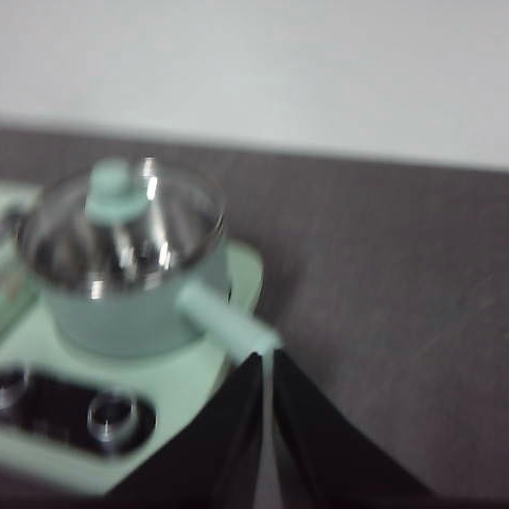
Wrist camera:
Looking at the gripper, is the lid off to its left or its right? left
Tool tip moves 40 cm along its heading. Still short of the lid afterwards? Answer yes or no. no
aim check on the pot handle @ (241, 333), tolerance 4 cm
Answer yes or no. no
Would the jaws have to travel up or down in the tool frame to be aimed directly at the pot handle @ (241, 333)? down
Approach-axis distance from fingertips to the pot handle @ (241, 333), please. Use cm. 17.1 cm
